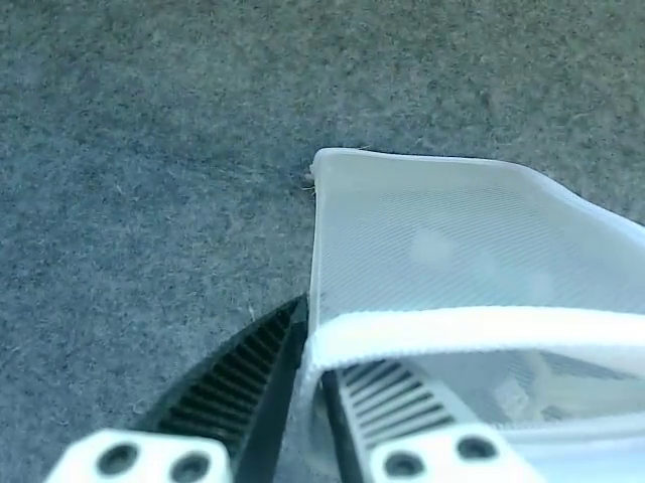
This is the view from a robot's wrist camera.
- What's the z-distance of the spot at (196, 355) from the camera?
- 26.7 cm
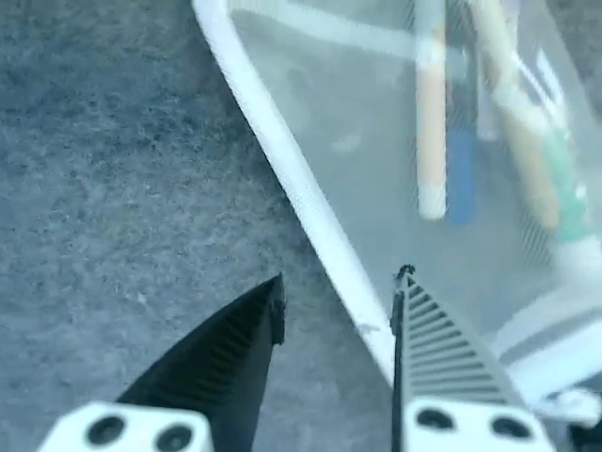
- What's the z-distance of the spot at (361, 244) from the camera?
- 19.4 cm
